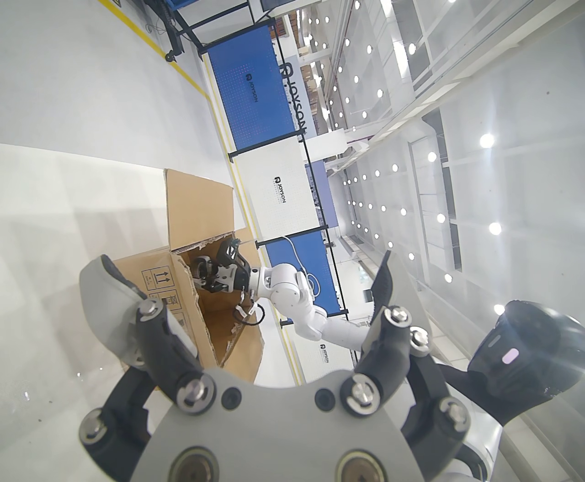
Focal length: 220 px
Seen from the camera, of pixel (500, 257) and pixel (421, 216) the further one is pixel (421, 216).
Pixel (344, 221) sits 7.39 m from the camera.
The nearer to the camera, of pixel (80, 342) and pixel (437, 68), is pixel (80, 342).
